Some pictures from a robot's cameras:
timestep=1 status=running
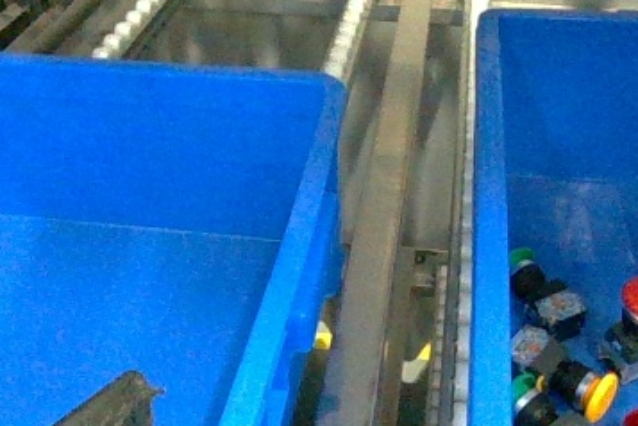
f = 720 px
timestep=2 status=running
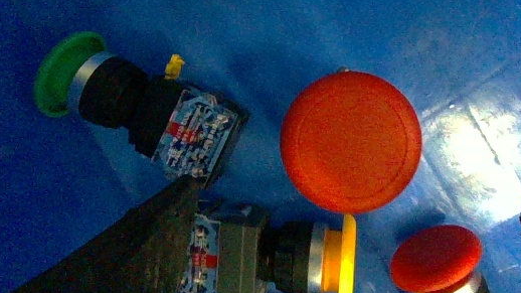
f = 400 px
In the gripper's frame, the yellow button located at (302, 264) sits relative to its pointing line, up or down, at 2.3 inches down.
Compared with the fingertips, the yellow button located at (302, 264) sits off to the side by 0.6 inches to the left.
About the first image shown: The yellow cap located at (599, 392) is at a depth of 19.1 inches.
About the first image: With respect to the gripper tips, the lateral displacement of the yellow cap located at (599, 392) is 5.8 inches to the right.
